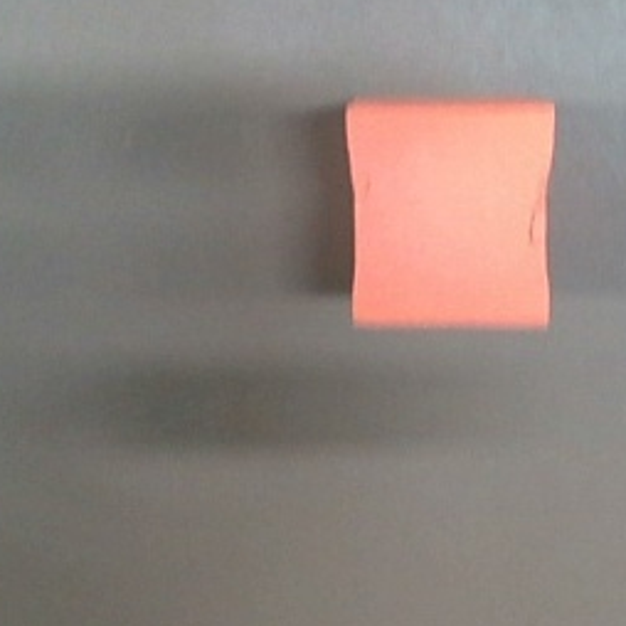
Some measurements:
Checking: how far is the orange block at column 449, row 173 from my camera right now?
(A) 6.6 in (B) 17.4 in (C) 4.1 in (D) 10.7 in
D
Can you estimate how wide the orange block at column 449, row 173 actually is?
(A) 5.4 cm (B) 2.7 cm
A
